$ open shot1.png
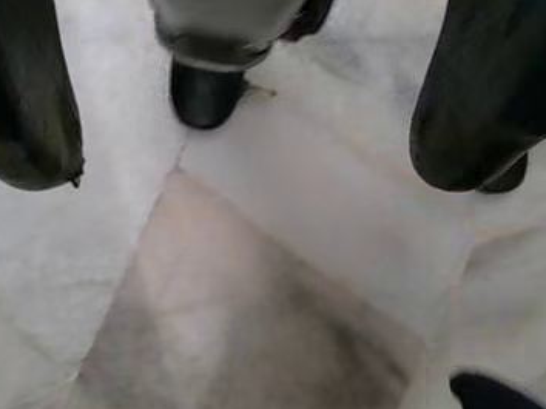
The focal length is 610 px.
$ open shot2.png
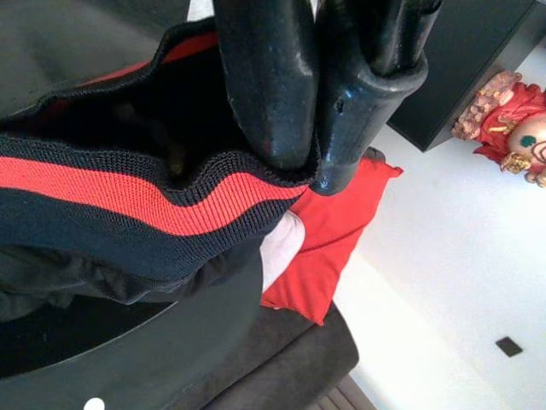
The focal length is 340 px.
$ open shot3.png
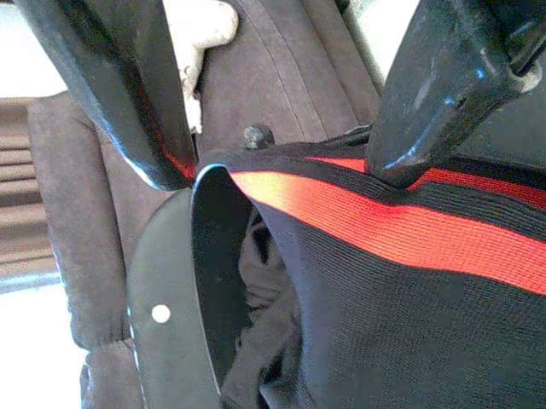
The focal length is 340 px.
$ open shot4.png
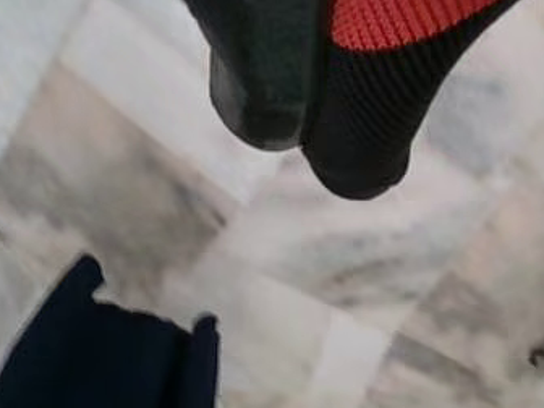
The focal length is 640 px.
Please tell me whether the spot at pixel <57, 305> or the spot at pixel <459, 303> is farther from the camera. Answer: the spot at pixel <459, 303>
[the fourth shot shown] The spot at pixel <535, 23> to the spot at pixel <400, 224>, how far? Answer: 31.6 cm
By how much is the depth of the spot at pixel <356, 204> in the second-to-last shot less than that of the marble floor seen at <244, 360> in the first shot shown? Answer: 50.0 cm
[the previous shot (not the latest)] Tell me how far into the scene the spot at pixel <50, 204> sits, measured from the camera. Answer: 83.7 cm
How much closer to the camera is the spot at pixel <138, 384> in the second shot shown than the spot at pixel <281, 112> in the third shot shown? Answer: 27.4 cm
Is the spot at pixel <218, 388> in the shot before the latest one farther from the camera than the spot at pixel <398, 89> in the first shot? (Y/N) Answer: N
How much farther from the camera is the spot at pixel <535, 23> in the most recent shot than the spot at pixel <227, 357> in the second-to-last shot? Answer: 39.2 cm
